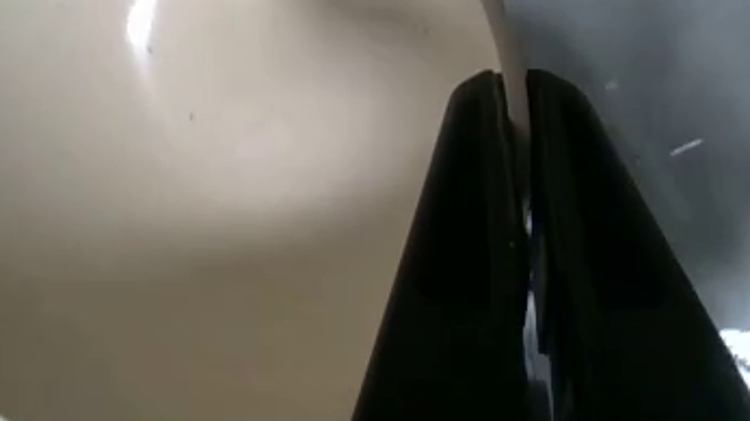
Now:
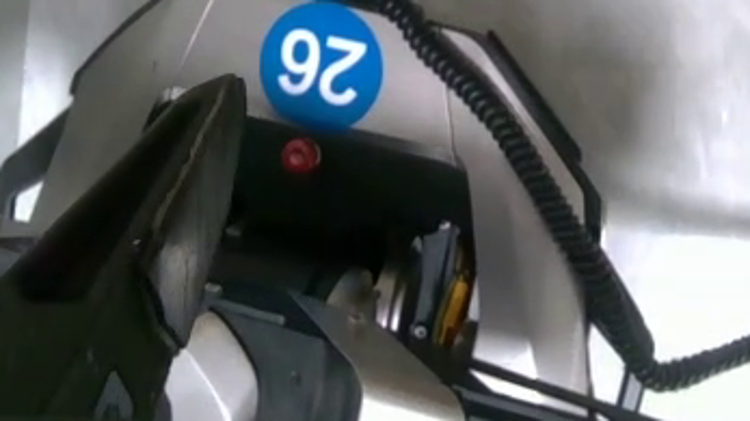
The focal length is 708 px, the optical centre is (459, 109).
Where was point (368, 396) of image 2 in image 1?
out of view
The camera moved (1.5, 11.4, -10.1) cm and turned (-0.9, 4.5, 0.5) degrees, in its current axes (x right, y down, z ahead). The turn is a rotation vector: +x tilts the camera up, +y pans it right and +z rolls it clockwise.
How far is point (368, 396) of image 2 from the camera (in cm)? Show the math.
Match in image 1: out of view, so can't triangulate
Depth ≈ 30.9 cm
